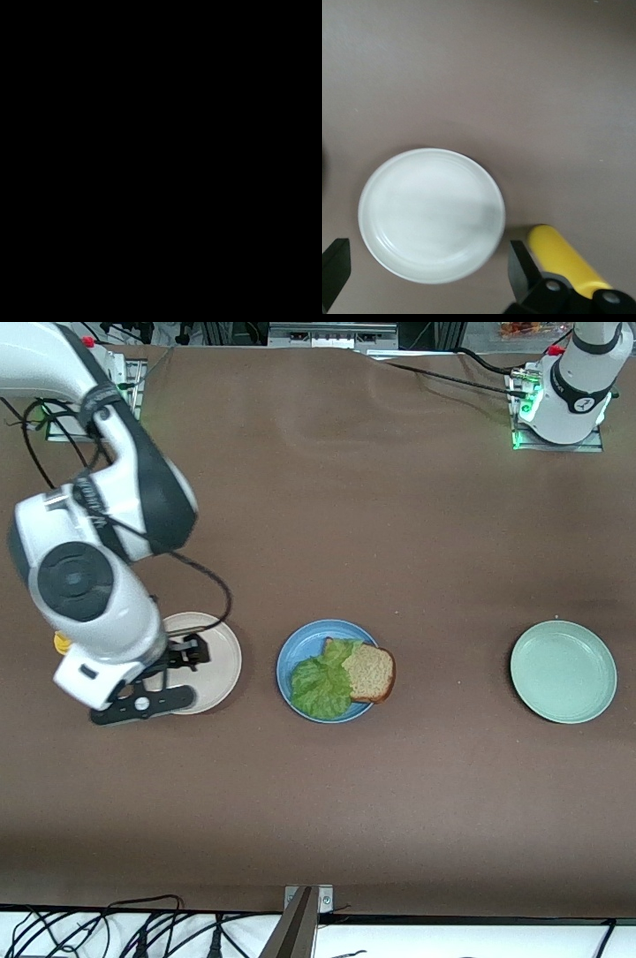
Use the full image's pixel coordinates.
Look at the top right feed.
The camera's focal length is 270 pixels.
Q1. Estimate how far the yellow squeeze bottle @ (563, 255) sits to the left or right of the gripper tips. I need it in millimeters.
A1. right 151 mm

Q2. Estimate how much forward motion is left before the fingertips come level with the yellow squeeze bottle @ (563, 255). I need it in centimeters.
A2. 15.5 cm

